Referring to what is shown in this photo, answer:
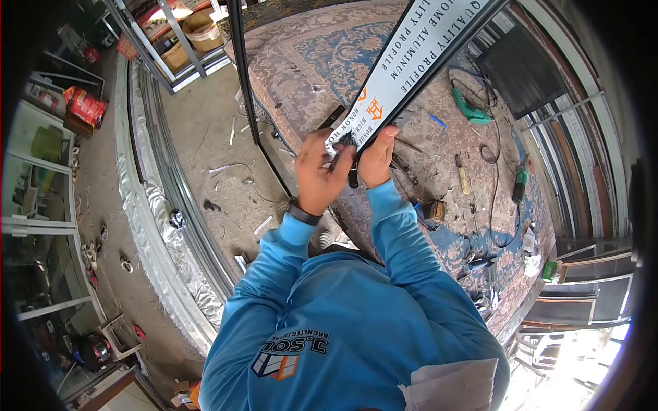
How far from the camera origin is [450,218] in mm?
701

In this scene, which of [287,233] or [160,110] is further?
[160,110]

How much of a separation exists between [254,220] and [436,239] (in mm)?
1128

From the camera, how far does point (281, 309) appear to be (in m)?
0.382

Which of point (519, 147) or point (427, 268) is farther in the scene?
point (519, 147)

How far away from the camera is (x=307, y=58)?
0.704m

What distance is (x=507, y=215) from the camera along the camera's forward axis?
2.433ft

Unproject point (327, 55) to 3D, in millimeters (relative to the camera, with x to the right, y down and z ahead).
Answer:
(12, -654, 711)

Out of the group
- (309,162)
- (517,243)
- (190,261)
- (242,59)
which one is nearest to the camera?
(309,162)

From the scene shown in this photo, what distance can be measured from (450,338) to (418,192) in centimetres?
58.1

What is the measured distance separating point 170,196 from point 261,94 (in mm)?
1215

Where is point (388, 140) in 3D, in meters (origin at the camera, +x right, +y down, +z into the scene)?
(0.093, -0.104, 0.286)

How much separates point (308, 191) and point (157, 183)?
163.2 centimetres

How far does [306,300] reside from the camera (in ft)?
1.269

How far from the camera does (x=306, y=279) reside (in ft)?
1.469

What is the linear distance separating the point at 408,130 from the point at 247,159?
110.4cm

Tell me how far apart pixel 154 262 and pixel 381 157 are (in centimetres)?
178.4

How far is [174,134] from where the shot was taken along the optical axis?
4.490 ft

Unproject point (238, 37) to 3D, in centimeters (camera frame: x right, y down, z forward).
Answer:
(-30.0, -60.7, 50.2)

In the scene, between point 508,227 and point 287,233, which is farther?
point 508,227

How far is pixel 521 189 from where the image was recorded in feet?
2.307

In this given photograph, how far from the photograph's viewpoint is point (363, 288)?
0.361 m

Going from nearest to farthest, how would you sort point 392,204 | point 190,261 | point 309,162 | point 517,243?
1. point 309,162
2. point 392,204
3. point 517,243
4. point 190,261
